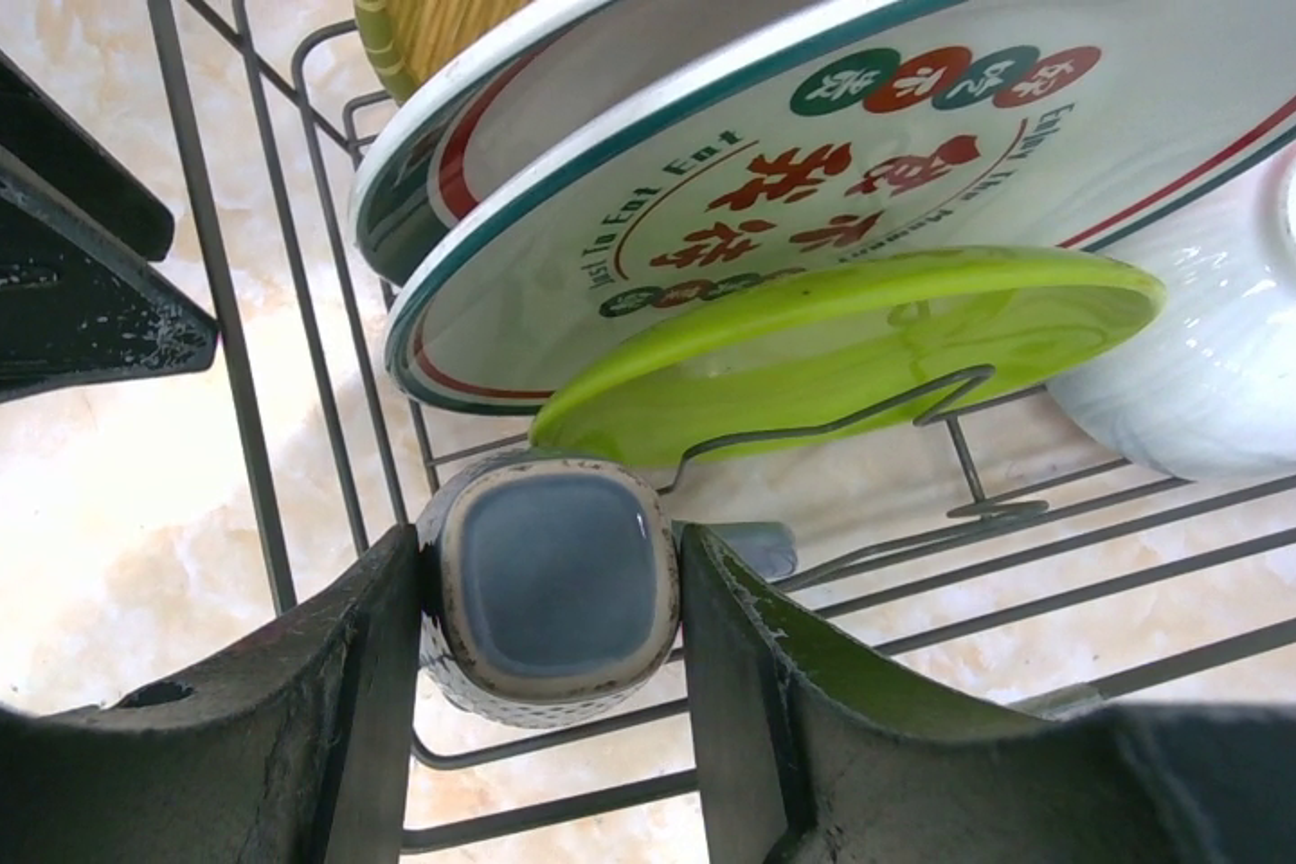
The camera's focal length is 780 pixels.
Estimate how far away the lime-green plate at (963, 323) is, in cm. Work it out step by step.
Physical span ≈ 14.5 cm
Edge pixels: (540, 410), (1159, 282)
Span in the image = √((1159 - 540)² + (410 - 282)²) = 632 px
Depth = focal length · physical span / span in the image = 780 · 14.5 / 632 = 17.9 cm
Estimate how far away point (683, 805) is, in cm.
26.6
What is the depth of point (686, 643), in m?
0.136
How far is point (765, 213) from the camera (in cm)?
17.7
